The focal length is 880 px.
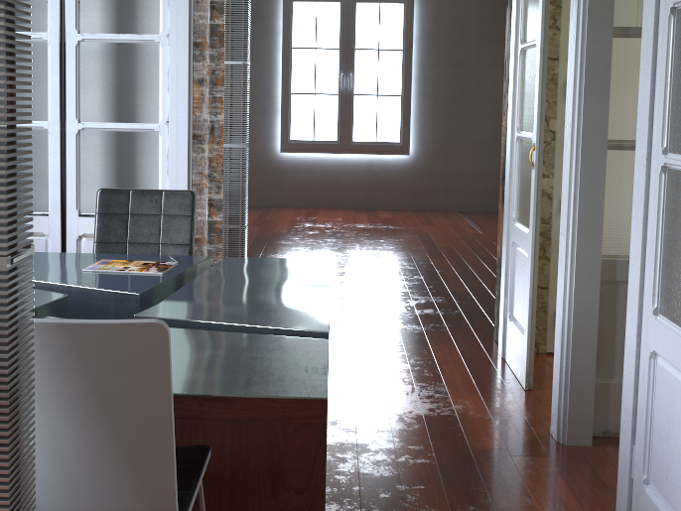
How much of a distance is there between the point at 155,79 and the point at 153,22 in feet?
0.98

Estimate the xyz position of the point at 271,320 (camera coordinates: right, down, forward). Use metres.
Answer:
(-0.20, 0.19, 2.61)

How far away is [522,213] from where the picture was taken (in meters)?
4.29

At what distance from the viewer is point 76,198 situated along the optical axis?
4290 mm

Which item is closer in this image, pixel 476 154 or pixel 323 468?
pixel 323 468

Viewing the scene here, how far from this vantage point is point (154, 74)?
453 centimetres

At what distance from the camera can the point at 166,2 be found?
4126 mm

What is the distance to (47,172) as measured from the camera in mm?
4617

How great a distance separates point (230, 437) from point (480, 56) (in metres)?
8.86

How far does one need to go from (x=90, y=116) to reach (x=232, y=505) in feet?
8.91

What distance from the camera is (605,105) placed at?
3.28m

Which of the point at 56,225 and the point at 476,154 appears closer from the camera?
the point at 56,225

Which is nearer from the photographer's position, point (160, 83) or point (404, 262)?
point (160, 83)

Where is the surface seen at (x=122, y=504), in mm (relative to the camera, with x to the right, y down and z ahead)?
(-410, 466, 1681)

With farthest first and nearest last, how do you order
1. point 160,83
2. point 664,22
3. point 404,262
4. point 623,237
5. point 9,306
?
point 404,262, point 160,83, point 623,237, point 664,22, point 9,306

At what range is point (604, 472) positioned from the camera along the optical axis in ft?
10.7

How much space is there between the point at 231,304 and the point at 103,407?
1220mm

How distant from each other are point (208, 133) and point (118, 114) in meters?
0.65

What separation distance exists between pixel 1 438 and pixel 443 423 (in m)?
2.70

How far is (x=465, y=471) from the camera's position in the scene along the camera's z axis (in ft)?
10.6

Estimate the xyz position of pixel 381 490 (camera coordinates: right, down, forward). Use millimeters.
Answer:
(138, 792, 3056)

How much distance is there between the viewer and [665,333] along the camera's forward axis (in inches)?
95.5

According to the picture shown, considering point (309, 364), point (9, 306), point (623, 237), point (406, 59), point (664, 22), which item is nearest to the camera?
point (9, 306)
